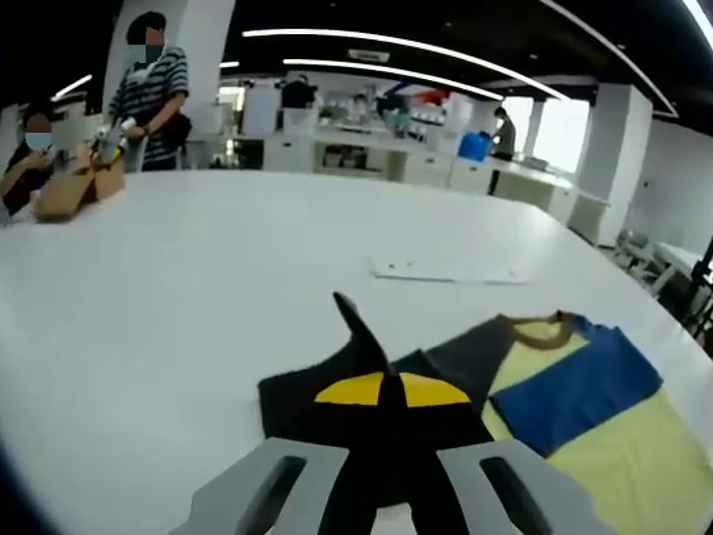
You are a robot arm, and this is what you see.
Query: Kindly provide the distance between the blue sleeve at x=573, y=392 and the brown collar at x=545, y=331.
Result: 10.8 centimetres
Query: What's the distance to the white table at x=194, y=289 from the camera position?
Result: 33.3 centimetres
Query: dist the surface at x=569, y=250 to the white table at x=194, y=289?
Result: 84.5 centimetres
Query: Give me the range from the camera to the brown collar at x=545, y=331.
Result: 30.9 centimetres
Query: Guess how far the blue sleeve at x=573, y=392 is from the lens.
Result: 21.6 centimetres
